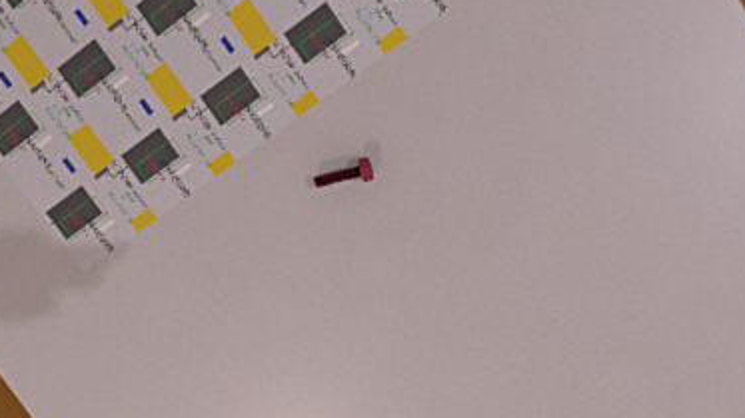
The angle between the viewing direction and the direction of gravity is 11 deg.
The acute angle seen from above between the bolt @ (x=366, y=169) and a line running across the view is 15 deg.
